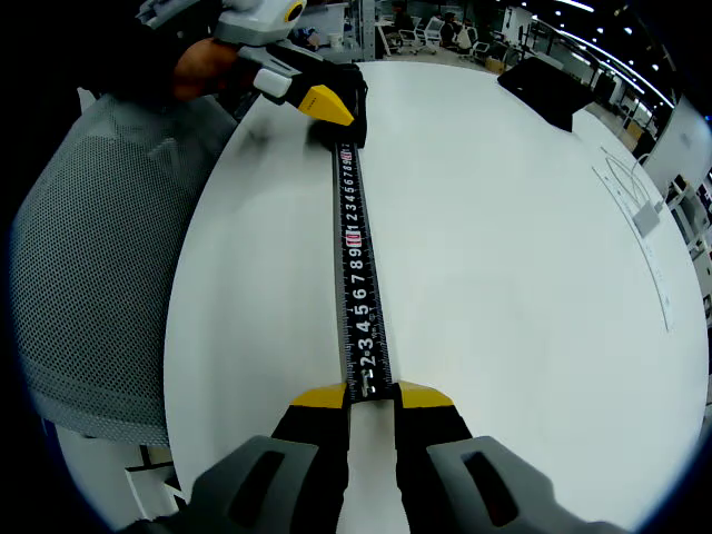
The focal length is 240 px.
Camera-wise, the point at x=393, y=474 or the point at x=507, y=340, which is closer?
=> point at x=393, y=474
From the viewpoint of this shot, is the point at x=345, y=213 under 300 mm away? Write 1 for yes and 0 for no.
=> 1
Which is nearer in depth, the point at x=260, y=352 or the point at x=376, y=180?
=> point at x=260, y=352
What is the distance between the camera and the point at x=492, y=191? Measure in mm.
=> 189
At what distance from the camera does the point at x=432, y=211 appear? Measure in mm.
=> 179
Give an estimate of the distance between the point at x=393, y=474 and the point at x=492, y=191. Measure in mm.
=> 237
Distance of the point at x=507, y=340 relative to the point at x=345, y=213? Measure in mm.
=> 147
How far are the point at x=260, y=352 and the point at x=376, y=180 from each other? Measure in mm.
=> 165
